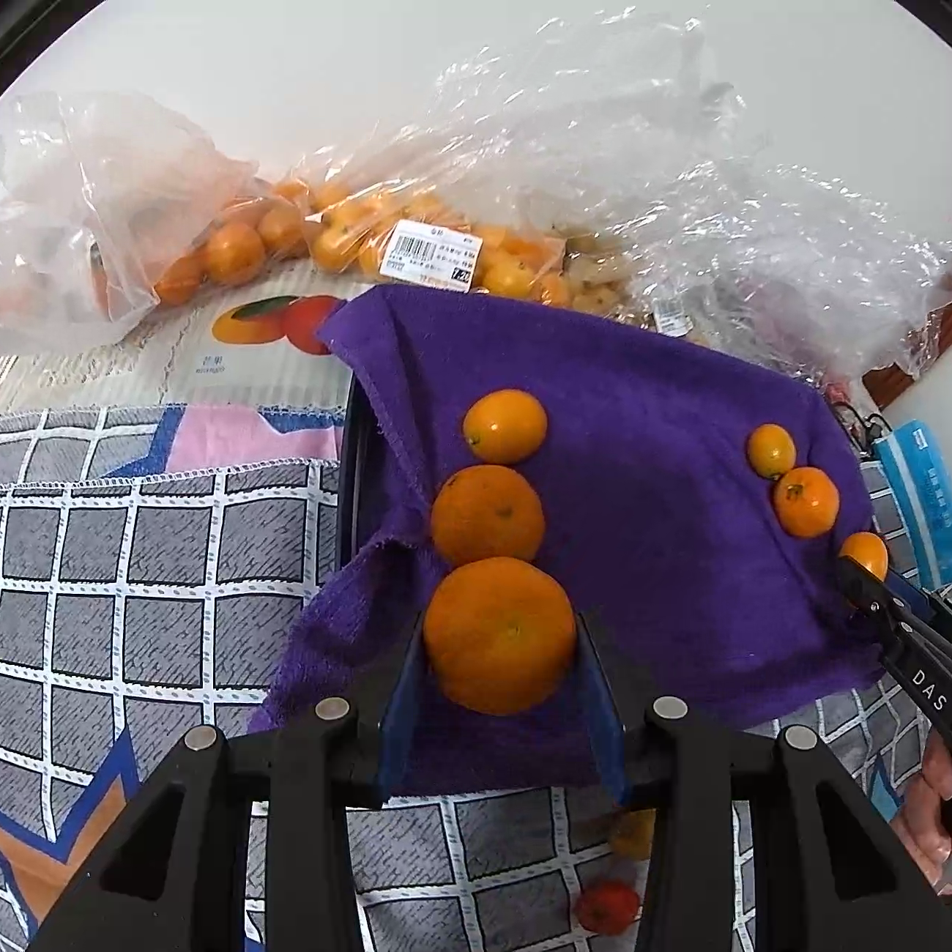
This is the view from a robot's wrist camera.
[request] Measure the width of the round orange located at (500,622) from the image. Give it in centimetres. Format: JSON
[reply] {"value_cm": 3.8}
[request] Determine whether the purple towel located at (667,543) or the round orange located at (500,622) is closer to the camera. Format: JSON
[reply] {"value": "round orange"}
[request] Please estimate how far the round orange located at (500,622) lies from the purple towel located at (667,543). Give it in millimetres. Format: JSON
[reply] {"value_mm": 131}
